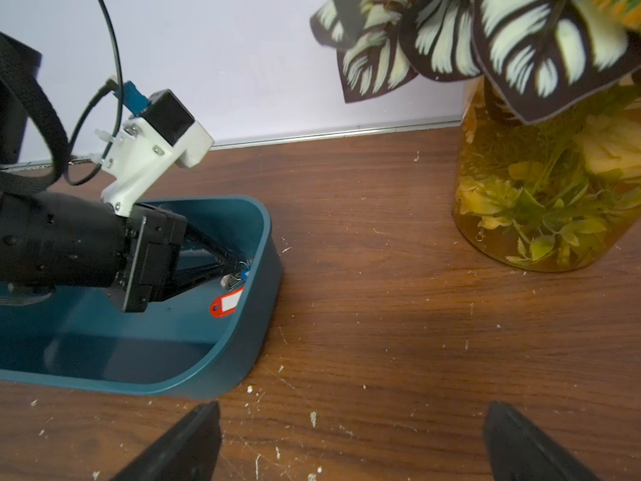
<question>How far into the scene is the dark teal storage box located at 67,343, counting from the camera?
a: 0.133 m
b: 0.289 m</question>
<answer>b</answer>
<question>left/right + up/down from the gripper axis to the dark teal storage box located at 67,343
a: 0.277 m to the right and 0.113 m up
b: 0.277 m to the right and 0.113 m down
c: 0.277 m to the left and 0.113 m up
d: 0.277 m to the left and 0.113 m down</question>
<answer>d</answer>
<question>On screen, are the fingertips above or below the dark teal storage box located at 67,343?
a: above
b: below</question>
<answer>b</answer>
